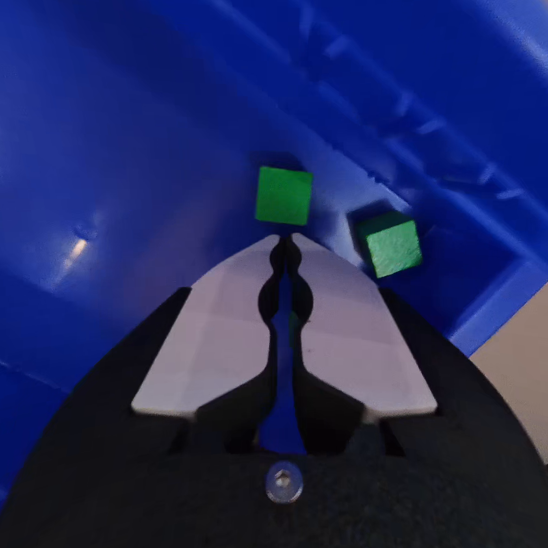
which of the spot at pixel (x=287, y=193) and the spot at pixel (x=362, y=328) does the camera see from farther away The spot at pixel (x=287, y=193)
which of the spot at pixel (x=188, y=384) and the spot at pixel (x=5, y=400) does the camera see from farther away The spot at pixel (x=5, y=400)
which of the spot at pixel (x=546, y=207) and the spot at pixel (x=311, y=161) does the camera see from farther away The spot at pixel (x=311, y=161)
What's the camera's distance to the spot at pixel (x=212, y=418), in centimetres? 6.6 cm
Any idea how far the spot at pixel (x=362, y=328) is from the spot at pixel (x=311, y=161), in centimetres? 8.1 cm
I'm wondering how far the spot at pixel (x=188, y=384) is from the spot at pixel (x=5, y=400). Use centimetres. 15.1 cm
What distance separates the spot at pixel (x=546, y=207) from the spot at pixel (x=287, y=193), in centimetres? 7.8 cm
